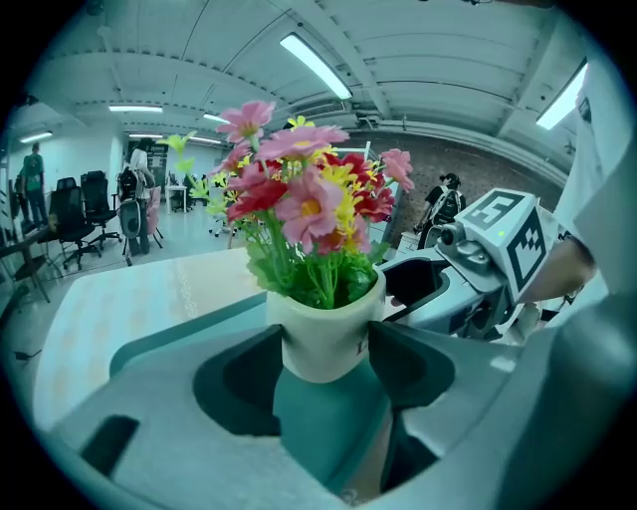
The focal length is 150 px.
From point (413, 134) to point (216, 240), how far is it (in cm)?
402.1

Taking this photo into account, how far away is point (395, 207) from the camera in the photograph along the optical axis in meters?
2.43

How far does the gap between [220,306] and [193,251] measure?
7.616 feet

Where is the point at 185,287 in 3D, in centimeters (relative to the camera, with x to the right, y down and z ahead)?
(-25.8, 6.4, 22.2)

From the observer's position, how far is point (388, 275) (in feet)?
0.59

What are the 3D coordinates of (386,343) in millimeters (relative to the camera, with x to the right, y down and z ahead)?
(35, 49, 70)

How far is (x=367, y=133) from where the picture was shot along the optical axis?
2.55 meters

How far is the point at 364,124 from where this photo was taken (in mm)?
2383

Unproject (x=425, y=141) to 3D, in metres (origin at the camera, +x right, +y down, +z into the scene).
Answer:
(1.845, -1.994, 1.997)

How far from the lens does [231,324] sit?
0.608 ft

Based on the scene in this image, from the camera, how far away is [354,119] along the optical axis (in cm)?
224.2

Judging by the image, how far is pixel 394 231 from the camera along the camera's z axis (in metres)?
2.69

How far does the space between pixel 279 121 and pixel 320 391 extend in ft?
15.97

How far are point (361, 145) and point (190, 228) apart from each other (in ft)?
13.04

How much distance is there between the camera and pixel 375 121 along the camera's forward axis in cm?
208.1

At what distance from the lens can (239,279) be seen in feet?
0.95

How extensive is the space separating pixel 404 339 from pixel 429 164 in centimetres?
315.3
